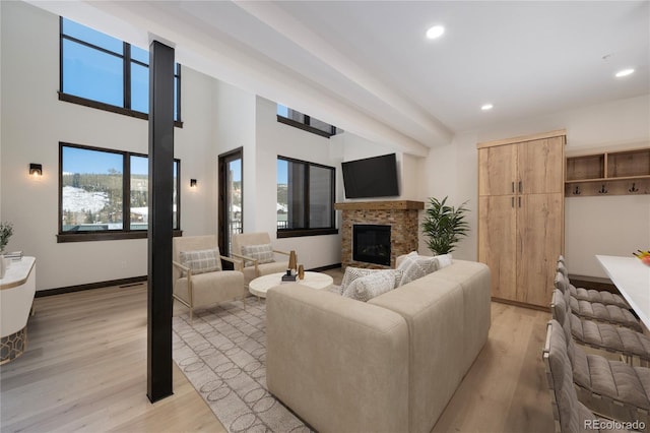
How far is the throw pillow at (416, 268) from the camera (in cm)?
229.7
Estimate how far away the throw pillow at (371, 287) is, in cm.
179.8
